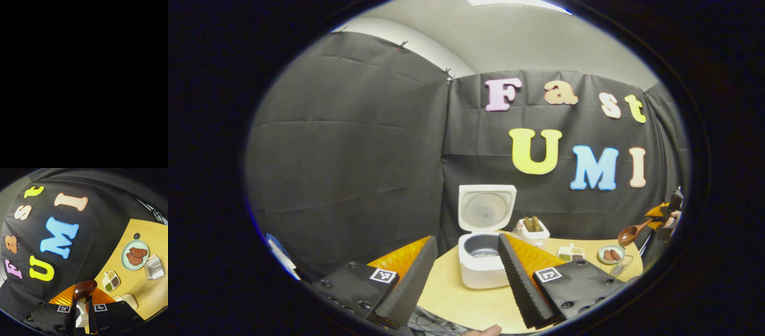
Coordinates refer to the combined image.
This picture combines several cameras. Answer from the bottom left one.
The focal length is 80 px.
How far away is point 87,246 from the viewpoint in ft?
2.18

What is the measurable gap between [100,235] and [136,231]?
0.32 meters

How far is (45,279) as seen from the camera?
0.71 meters

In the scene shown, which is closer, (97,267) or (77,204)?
(77,204)

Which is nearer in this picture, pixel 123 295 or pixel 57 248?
pixel 123 295

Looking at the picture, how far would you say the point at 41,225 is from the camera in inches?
21.81

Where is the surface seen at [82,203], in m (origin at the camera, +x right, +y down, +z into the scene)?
(-0.008, -0.466, 0.510)

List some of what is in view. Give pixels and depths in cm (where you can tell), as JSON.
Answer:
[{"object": "round wooden table", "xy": [164, 238]}, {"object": "green plate", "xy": [125, 261], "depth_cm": 45.2}, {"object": "metal perforated tray", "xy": [154, 267]}]

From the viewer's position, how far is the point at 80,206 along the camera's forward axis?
0.52 meters

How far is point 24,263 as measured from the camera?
2.068 ft

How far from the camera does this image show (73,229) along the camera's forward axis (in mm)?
601

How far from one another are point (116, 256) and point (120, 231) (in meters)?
0.27

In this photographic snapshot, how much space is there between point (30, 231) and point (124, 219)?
0.91 meters

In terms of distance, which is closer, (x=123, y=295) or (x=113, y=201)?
(x=123, y=295)

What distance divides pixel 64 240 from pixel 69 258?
0.674ft

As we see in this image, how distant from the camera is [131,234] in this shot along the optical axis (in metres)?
0.46

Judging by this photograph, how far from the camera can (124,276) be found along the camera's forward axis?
1.407 feet

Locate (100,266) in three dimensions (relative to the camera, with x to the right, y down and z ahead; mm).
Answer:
(170, 172, 758)
